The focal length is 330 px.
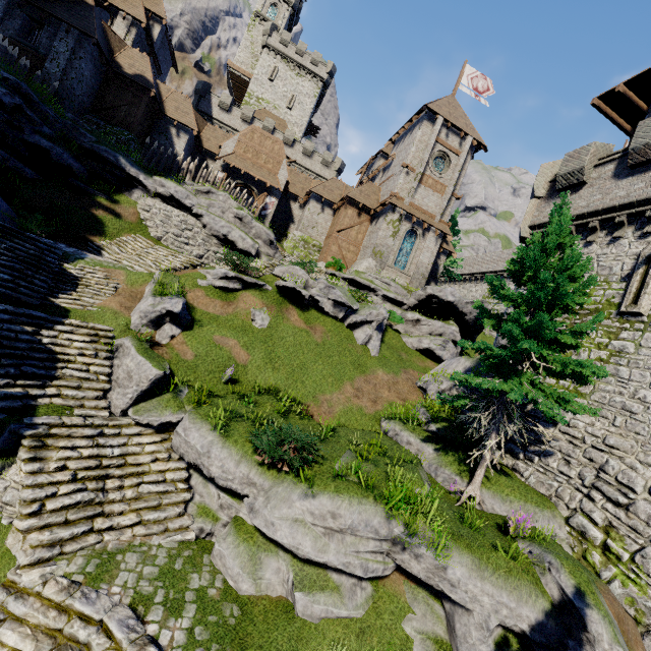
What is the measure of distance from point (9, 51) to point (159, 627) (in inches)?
1070

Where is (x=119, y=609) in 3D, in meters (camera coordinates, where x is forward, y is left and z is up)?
(6.38, 4.04, -5.57)

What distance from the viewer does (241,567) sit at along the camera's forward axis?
8008mm

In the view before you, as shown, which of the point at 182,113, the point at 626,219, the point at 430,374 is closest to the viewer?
the point at 626,219

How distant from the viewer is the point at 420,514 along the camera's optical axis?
8125mm

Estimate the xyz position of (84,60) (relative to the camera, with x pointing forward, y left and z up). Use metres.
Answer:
(21.98, 16.25, 17.90)

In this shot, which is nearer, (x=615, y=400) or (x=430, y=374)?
(x=615, y=400)

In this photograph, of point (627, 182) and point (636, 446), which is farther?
point (627, 182)

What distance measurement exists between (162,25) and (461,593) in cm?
4501

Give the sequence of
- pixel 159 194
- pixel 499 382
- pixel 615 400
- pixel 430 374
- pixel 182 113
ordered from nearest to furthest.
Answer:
pixel 499 382, pixel 615 400, pixel 430 374, pixel 159 194, pixel 182 113

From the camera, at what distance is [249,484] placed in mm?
8898

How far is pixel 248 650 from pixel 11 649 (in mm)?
4122

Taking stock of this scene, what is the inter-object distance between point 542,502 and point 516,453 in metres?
2.40

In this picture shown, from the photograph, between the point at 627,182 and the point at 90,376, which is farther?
the point at 627,182

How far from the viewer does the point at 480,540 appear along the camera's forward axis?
309 inches

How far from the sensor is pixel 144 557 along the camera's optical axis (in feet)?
25.4

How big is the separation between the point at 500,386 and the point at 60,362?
13922 millimetres

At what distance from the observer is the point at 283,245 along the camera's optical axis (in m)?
32.1

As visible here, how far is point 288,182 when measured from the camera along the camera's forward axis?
32.2 meters

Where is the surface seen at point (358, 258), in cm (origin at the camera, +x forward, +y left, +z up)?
(3127, -318, 640)

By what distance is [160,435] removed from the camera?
10.5 meters

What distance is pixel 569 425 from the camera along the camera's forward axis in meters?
11.7

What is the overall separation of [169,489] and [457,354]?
854 inches
